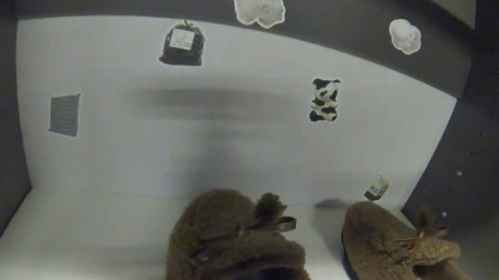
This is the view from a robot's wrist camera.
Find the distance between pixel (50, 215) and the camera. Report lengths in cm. It's about 20.7 centimeters away.
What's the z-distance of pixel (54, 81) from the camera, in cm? Close to 20.6 centimeters.
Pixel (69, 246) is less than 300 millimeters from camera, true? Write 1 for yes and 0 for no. 1
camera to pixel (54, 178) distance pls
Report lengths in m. It's 0.248 meters away.
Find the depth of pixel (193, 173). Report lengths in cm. Close to 28.0 centimeters.
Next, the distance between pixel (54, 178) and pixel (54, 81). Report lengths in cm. It comes to 11.7 centimeters.
